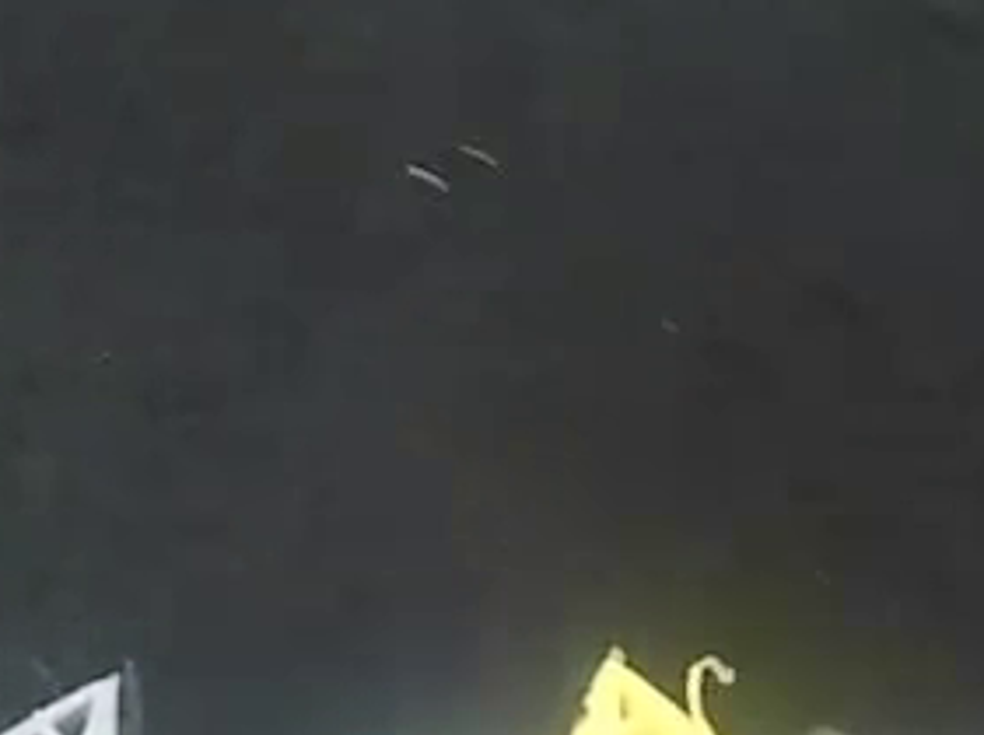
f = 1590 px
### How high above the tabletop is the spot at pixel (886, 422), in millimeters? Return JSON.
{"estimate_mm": 0}

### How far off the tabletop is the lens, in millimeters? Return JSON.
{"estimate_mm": 191}

